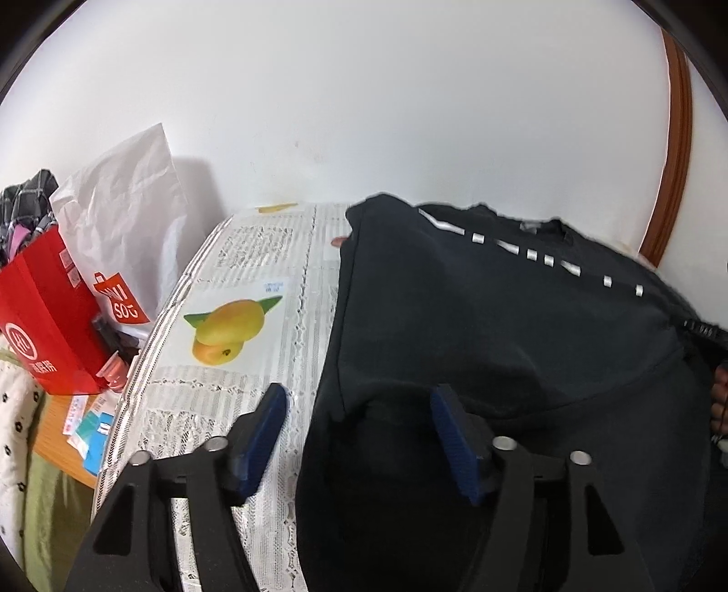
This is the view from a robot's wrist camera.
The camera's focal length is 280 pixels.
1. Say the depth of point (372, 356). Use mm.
160
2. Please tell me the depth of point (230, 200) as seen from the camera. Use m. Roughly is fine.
0.37
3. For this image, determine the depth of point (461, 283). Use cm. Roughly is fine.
22
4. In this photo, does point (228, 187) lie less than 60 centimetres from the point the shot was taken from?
Yes
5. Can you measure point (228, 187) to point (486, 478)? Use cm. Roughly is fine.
44
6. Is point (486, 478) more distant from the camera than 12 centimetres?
No
